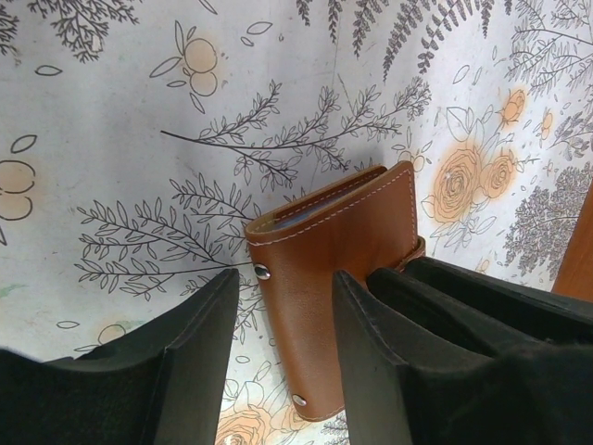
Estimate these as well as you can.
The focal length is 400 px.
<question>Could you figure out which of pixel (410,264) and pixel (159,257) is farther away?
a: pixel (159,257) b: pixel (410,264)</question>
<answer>b</answer>
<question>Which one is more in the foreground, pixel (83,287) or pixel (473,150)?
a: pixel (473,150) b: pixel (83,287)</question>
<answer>b</answer>
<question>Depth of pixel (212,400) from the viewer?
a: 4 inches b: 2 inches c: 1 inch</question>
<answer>a</answer>
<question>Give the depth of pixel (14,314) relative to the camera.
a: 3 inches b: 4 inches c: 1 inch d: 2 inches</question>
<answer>b</answer>
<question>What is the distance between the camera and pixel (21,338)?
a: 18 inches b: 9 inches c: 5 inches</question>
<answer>c</answer>
